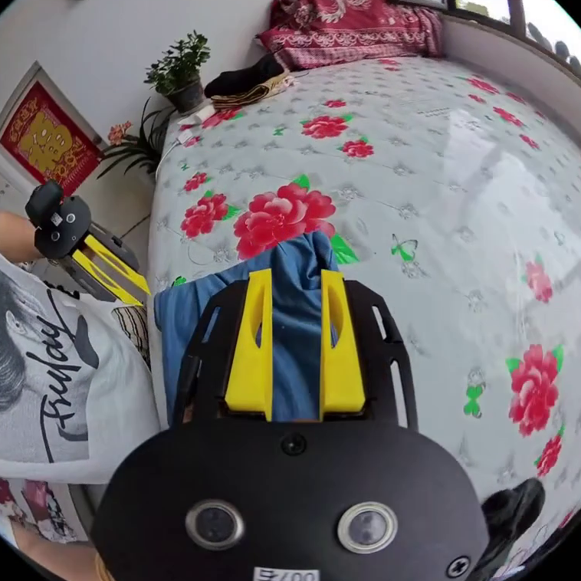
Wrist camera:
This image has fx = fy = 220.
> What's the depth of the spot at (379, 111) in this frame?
The spot at (379, 111) sits about 48.7 centimeters away.
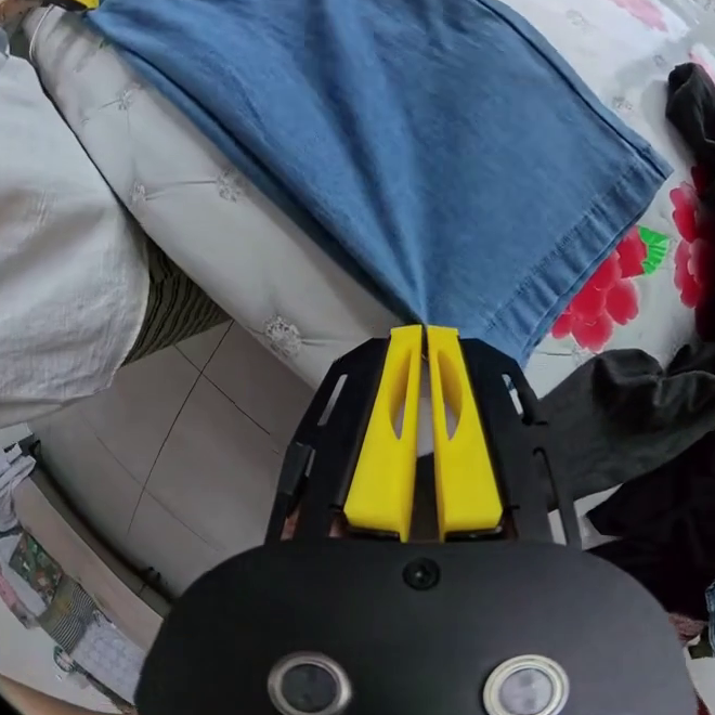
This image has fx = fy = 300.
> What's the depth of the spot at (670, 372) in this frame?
The spot at (670, 372) sits about 17.0 centimeters away.
